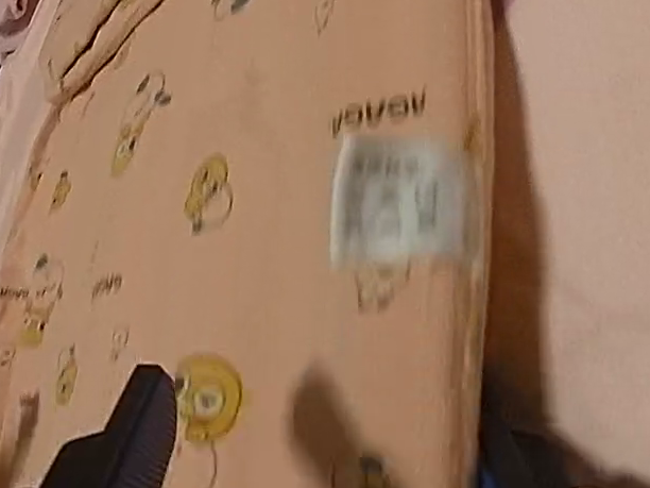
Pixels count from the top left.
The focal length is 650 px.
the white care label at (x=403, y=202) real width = 2.7 cm
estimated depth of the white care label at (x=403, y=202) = 12.7 cm
